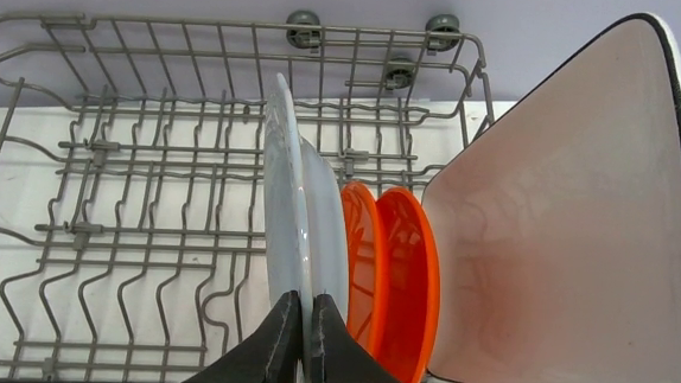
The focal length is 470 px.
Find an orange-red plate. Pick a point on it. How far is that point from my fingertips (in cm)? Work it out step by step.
Where the fingertips would meet: pixel (306, 306), depth ≈ 14.9 cm
Orange-red plate: pixel (406, 343), depth ≈ 24.9 cm
Ahead = object depth - fingertip depth = 24.9 - 14.9 = 10.0 cm
Right of the fingertips ≈ 4.9 cm
Down from the fingertips ≈ 3.1 cm
Distance = sqrt(ahead^2 + right^2 + down^2) = sqrt(10.0^2 + 4.9^2 + 3.1^2) = 11.6 cm
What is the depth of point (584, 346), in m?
0.192
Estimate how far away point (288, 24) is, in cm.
38.0
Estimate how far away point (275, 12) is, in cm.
38.7
